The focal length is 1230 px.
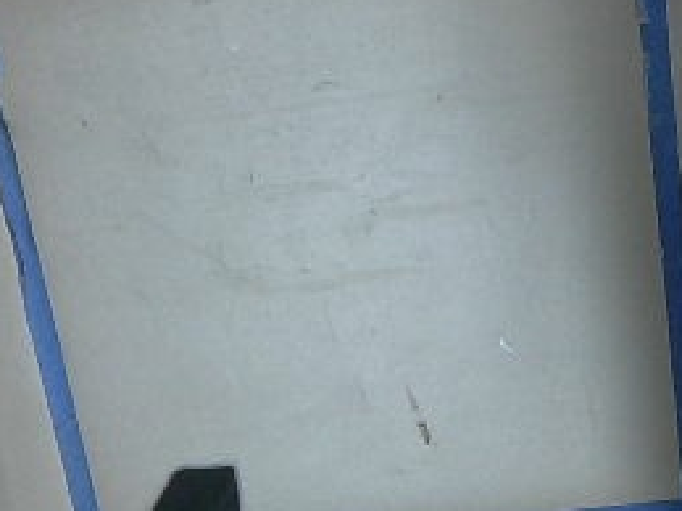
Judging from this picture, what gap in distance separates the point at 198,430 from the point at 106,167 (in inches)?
4.29

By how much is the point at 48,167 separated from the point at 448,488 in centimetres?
19.5

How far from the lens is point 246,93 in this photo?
0.451 metres

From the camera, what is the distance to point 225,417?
1.620 ft

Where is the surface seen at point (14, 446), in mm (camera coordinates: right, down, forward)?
(-126, 74, 511)

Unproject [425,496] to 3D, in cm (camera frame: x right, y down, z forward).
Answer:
(3.4, 9.5, 49.2)

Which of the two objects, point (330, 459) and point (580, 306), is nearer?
point (580, 306)

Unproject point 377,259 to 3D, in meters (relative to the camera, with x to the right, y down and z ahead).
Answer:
(0.014, 0.001, 0.463)

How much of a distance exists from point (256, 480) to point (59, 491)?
79 mm

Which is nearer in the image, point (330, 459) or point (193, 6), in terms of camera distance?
point (193, 6)

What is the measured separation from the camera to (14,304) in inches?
19.34

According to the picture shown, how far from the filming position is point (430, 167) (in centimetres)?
44.9

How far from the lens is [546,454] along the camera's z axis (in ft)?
1.569

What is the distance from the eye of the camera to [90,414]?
0.502 meters

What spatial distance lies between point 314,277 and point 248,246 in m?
0.027

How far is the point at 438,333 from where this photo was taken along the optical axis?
0.469 m

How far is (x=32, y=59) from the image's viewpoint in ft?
1.507

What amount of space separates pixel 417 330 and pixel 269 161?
8.4 cm

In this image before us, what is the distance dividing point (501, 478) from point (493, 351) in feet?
0.175

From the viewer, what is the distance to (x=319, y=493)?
0.498m
